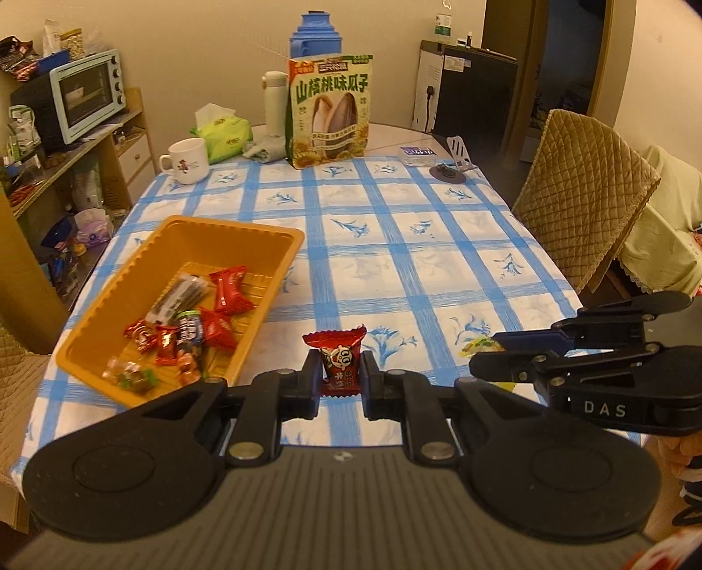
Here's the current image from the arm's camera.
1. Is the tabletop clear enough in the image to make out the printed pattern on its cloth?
Yes, the tabletop is in clear enough focus to see the printed pattern.
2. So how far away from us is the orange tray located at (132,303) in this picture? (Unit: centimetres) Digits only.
34.9
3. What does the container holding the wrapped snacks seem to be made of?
Plastic
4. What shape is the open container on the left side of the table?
Rectangular with rounded corners
